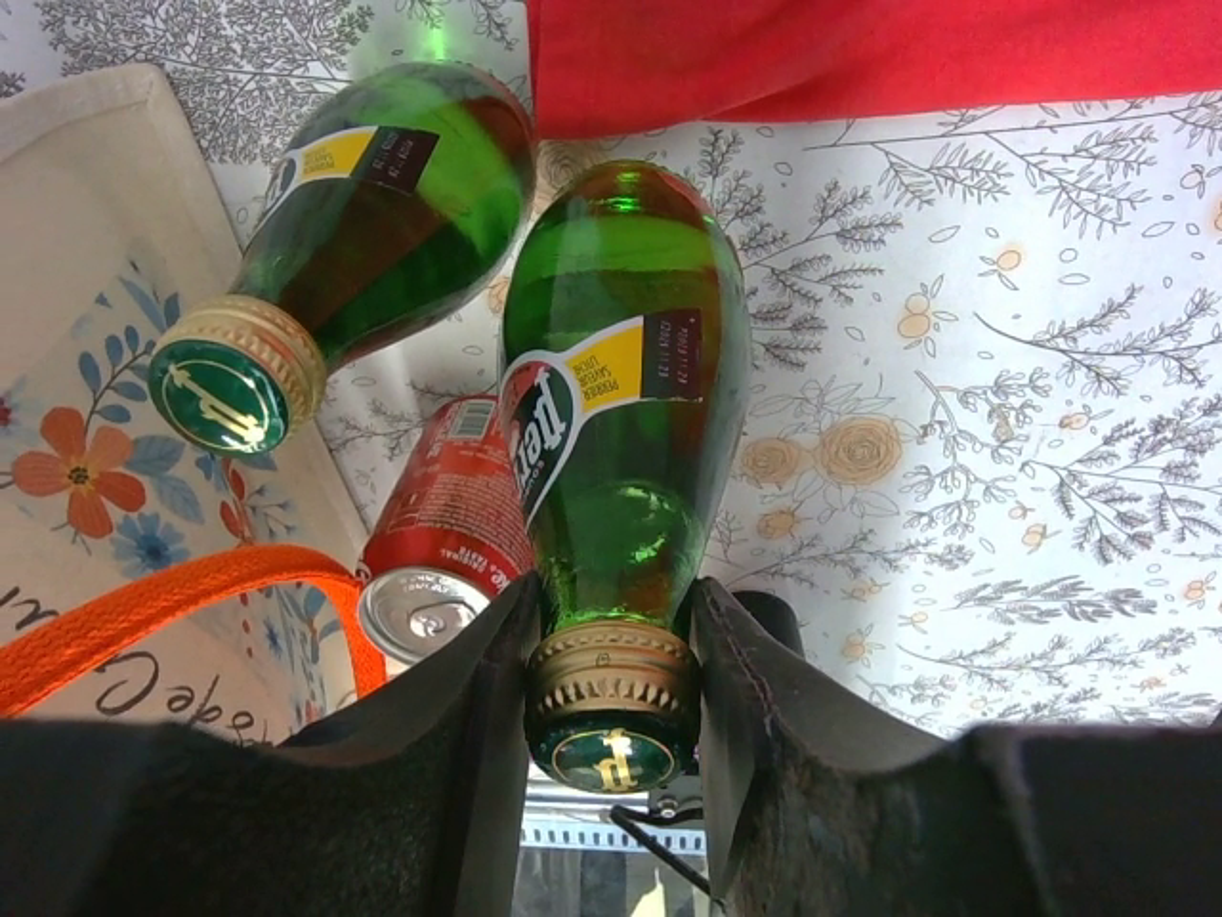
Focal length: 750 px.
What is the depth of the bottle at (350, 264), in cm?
17.3
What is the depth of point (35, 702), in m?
0.172
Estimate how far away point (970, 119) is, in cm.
26.8
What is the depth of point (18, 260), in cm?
22.8
